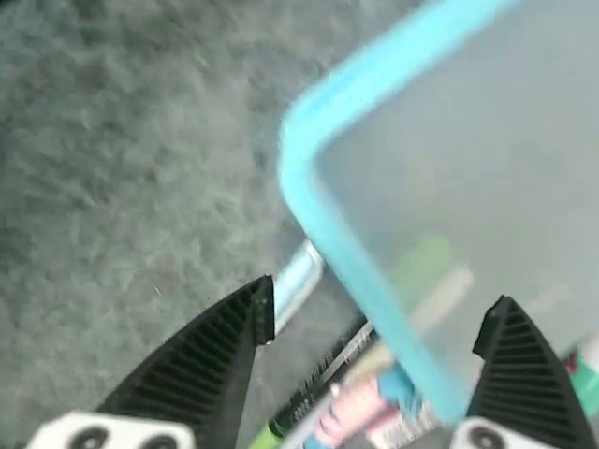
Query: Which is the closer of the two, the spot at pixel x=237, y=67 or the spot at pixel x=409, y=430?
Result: spot at pixel x=237, y=67
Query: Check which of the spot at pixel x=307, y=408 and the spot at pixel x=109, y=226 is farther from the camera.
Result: spot at pixel x=307, y=408
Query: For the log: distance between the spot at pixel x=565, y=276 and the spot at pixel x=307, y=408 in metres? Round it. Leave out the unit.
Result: 0.14
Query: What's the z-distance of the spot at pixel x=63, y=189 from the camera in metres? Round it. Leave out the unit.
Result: 0.17
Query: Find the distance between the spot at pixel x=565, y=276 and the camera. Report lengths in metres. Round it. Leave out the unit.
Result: 0.19
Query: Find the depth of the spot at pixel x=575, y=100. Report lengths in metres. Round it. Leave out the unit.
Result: 0.17
